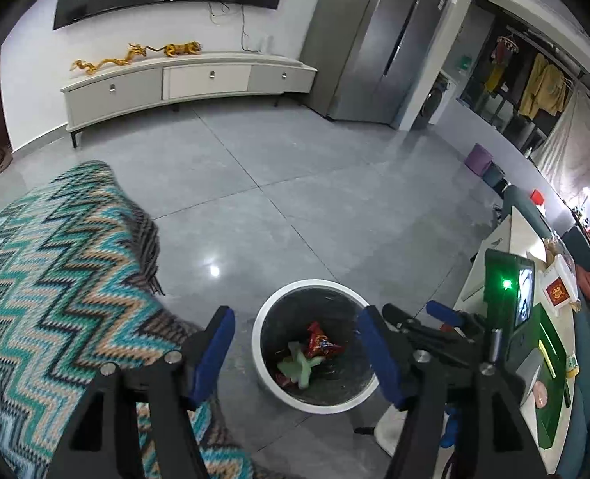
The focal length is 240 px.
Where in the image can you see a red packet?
(557,294)

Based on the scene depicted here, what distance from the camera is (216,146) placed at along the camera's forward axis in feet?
3.773

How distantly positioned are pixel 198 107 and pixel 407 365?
1.855 metres

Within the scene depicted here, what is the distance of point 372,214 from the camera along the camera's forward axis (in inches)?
43.13

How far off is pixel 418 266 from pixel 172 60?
173.7 centimetres

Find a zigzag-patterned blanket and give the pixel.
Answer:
[59,265]

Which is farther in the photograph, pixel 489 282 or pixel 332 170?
pixel 332 170

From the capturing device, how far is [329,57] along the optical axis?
58.01 inches

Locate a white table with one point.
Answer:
(516, 249)

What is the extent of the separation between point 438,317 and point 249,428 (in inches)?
19.73

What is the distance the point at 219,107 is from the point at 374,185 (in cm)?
122.2

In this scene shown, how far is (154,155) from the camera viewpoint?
0.993 meters

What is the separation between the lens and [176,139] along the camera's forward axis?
112.5 cm

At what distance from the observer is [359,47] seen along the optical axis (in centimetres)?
126.7

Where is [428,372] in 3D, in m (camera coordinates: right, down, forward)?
(0.045, 0.045, 0.063)

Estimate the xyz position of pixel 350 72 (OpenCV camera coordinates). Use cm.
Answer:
(40.7, -124.7, 143.2)

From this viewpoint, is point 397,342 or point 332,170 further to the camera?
point 332,170

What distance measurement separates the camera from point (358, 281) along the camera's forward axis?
818mm

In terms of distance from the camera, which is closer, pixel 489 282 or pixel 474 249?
pixel 489 282

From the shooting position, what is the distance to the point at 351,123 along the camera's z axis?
1.932 m
